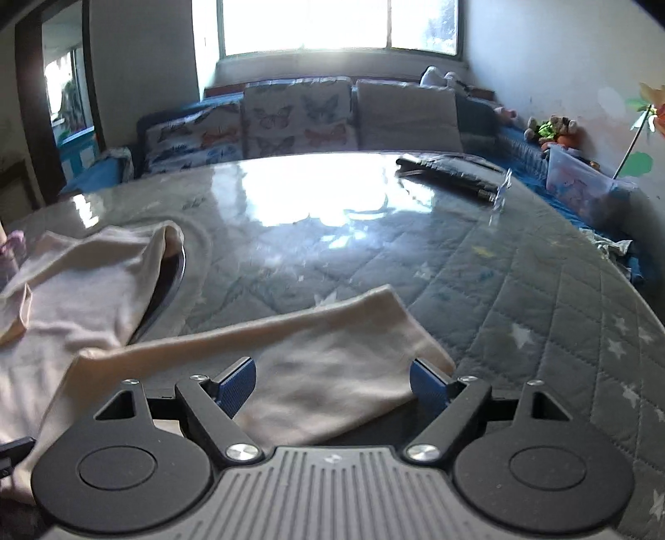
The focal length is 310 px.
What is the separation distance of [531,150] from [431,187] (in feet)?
4.586

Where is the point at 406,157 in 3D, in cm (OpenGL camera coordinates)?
(10.9, 19.6, -42.1)

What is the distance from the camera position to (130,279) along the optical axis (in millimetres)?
232

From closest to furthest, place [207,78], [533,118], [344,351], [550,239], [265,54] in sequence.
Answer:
[344,351]
[550,239]
[533,118]
[207,78]
[265,54]

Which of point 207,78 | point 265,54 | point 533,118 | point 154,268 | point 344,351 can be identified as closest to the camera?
point 344,351

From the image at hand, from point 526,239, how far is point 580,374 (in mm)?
173

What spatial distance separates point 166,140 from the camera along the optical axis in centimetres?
140.4

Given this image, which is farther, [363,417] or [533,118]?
[533,118]

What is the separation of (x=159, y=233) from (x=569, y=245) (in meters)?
0.434

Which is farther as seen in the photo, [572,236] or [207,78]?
[207,78]

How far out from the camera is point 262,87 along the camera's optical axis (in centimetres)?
138.3

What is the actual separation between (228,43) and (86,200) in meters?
2.308

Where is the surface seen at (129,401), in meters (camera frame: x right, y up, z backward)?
(-0.061, -0.034, -0.074)

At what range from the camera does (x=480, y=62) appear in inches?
68.45

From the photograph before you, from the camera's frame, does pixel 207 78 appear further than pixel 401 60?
No

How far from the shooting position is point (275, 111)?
1433 mm

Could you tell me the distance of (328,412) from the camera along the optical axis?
147 mm

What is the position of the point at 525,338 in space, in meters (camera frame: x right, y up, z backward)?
(0.132, -0.034, -0.180)

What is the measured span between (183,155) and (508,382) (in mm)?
1711

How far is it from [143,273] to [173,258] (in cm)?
3.3

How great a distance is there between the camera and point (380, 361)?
0.557 ft

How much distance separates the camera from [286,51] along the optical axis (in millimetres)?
1846

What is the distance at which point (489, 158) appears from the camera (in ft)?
5.018
